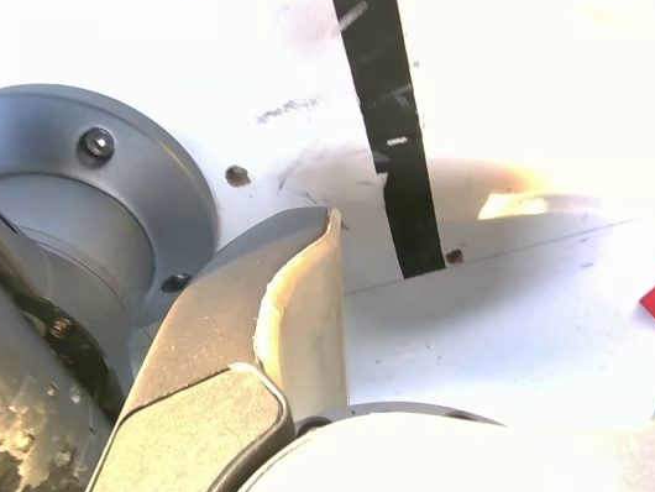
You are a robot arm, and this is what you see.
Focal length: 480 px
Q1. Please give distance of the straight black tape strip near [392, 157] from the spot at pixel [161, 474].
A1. ~15.3 cm

